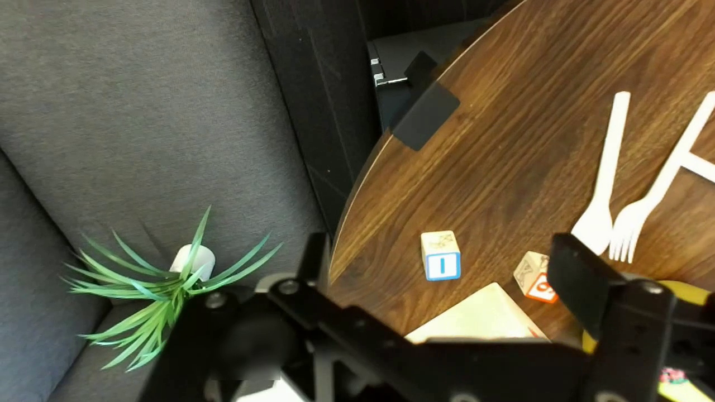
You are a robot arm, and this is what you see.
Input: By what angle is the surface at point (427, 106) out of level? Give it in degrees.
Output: 1
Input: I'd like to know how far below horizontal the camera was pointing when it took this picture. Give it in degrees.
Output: 60
